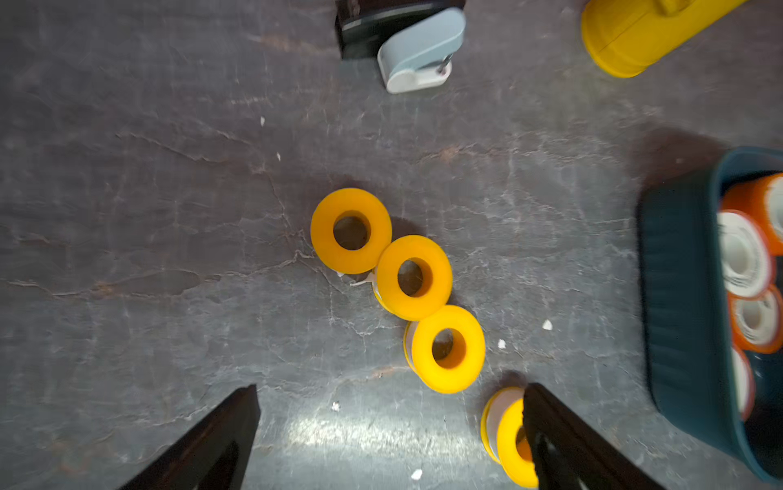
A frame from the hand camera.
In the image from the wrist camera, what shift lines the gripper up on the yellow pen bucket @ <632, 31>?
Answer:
22.7 centimetres to the right, then 13.7 centimetres up
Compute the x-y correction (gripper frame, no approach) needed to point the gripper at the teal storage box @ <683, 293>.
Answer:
24.8 centimetres to the right, then 5.1 centimetres down
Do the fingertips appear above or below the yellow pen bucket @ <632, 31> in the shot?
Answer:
below
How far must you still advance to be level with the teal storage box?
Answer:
12.5 centimetres
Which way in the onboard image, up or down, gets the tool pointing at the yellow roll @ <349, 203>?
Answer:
up
